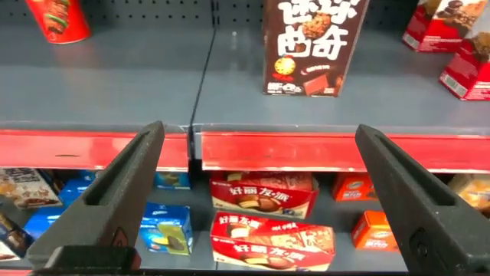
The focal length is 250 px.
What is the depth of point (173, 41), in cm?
40.0
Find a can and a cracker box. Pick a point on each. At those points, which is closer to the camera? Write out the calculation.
Can: at (58, 14), depth ≈ 37.3 cm
Cracker box: at (259, 242), depth ≈ 44.3 cm
Comparison: 37.3 < 44.3
Answer: can
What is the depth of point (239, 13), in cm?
45.7
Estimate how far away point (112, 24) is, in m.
0.449
